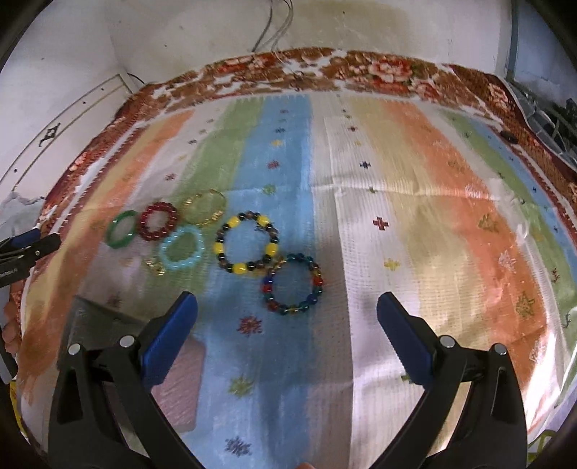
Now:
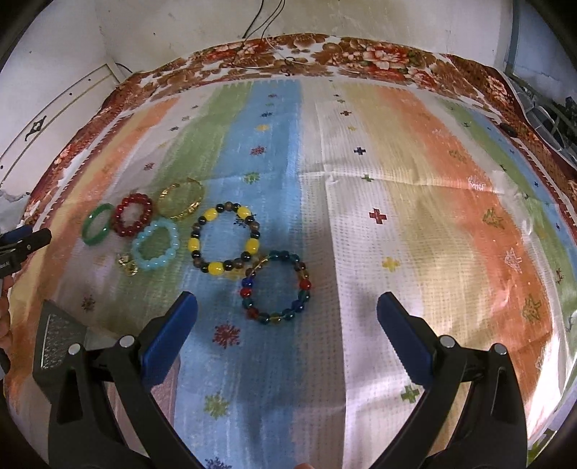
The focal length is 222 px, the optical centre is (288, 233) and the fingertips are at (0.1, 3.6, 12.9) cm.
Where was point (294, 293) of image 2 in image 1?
[308, 289]
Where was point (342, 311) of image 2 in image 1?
[349, 303]
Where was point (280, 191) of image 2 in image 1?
[295, 202]
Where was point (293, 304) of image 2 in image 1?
[308, 297]
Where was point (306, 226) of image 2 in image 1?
[318, 232]
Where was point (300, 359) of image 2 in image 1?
[314, 343]
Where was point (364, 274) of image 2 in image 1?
[368, 272]
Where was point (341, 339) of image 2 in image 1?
[348, 326]
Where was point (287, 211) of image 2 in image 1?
[301, 219]
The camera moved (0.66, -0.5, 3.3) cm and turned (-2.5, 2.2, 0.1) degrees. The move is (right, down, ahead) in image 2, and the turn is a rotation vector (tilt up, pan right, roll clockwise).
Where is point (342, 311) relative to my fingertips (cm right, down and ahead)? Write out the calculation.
Match in image 1: (349, 303)
Lens distortion: small
With the camera's turn undone = (349, 303) rotated by (2.5, -2.2, -0.1) degrees = (339, 292)
Shift in y = 292 - 311 = -19 px
Pixels from centre = 292 - 233 = 59 px
Depth = (focal length * move down - pixels from centre * move ahead) / shift = (222 * (-0.5) - 59 * 3.3) / (-19) = (-111 - 194.7) / (-19) = -305.7 / (-19) = 16.1 cm
Right of the camera ~ 4.2 cm
Down from the camera ~ 6.1 cm
Offset = (right, down, depth) - fingertips = (4.2, 6.1, 16.1) - (0.1, 3.6, 12.9) = (4.1, 2.5, 3.2) cm
Between the fingers? no
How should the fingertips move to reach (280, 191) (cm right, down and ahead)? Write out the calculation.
Match in image 1: (295, 202)
Lens distortion: small
With the camera's turn undone = (295, 202) rotated by (2.5, -2.2, -0.1) degrees = (286, 192)
Shift in x = 286 - 280 = 6 px, too small to triangulate
Depth ~ 24.3 cm
Right of the camera = (x - centre x) * depth / focal length = (280 - 288) * 24.3 / 222 = -0.9 cm
Down from the camera = (y - centre y) * depth / focal length = (191 - 233) * 24.3 / 222 = -4.6 cm
Offset = (right, down, depth) - fingertips = (-0.9, -4.6, 24.3) - (0.1, 3.6, 12.9) = (-1.0, -8.2, 11.4) cm
Between the fingers? no
